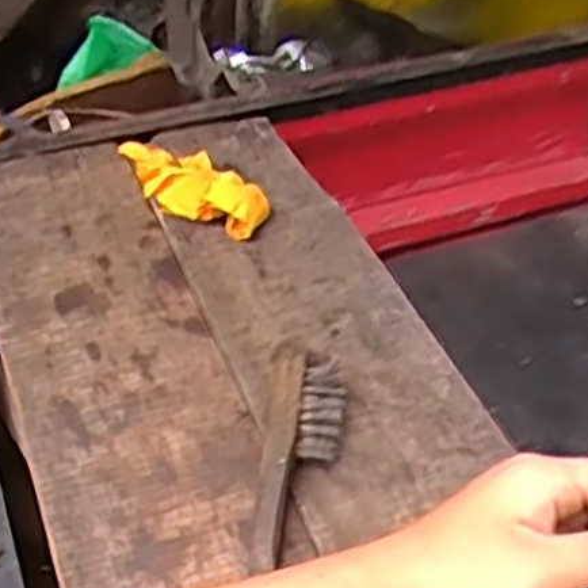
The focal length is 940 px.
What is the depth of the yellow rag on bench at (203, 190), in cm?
91.0
